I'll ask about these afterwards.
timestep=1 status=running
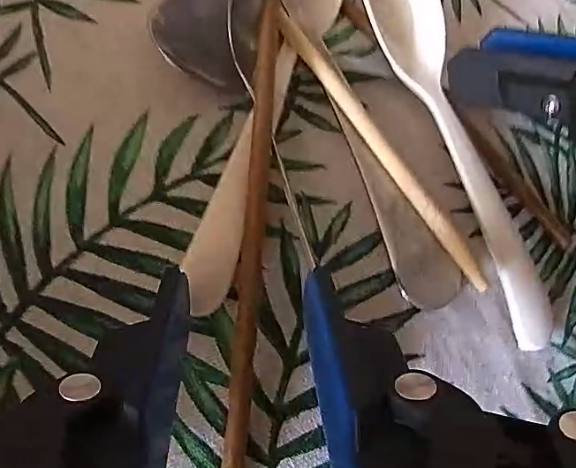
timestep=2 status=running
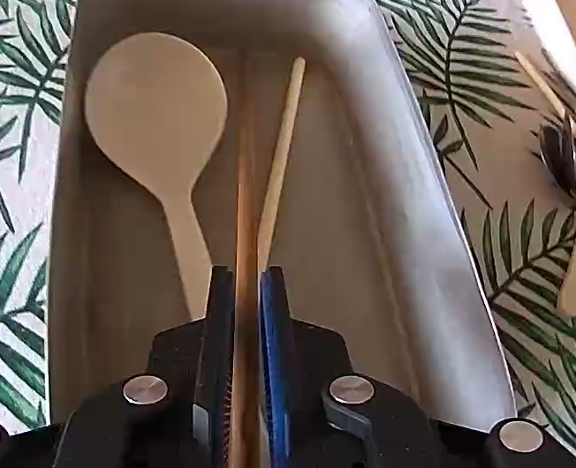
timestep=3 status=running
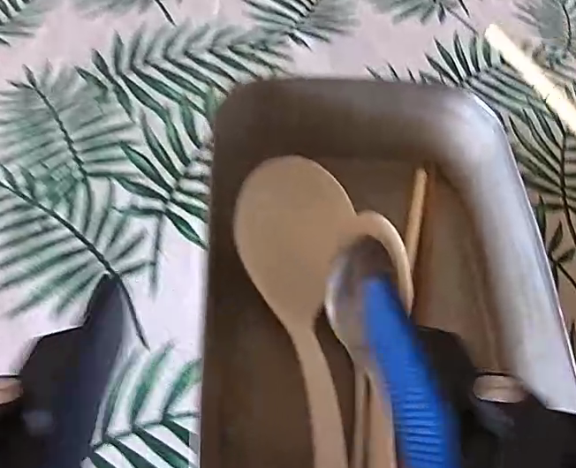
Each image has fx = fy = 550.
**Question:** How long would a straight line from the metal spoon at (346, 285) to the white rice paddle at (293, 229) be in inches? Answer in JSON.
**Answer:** {"answer_in": 1.2}

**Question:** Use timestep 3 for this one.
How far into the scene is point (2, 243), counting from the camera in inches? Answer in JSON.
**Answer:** {"answer_in": 8.8}

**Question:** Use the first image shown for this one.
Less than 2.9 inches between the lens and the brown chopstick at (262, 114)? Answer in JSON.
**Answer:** {"answer": false}

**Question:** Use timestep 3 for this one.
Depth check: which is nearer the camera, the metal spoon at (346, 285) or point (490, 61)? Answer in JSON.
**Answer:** {"answer": "metal spoon at (346, 285)"}

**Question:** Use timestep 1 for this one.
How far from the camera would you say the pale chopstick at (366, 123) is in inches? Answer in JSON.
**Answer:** {"answer_in": 6.3}

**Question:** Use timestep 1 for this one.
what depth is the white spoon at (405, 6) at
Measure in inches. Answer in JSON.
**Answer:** {"answer_in": 7.0}

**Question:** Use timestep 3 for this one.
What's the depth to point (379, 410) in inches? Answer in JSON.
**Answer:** {"answer_in": 7.7}

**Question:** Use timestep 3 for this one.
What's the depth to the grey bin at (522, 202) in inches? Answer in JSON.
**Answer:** {"answer_in": 7.7}

